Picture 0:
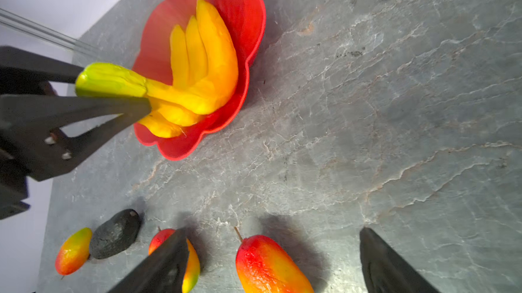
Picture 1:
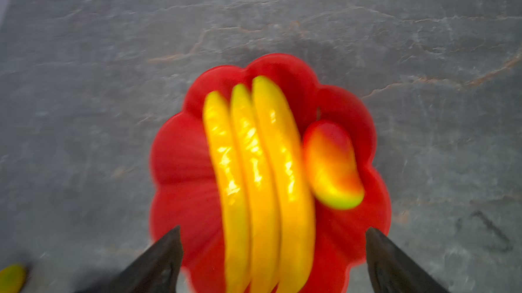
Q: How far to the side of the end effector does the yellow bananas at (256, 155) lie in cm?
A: 1.5cm to the left.
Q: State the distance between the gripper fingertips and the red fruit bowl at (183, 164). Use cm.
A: 18.8cm.
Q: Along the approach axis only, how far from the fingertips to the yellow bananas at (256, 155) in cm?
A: 11.2cm.
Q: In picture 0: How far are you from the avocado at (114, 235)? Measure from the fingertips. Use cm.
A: 33.0cm.
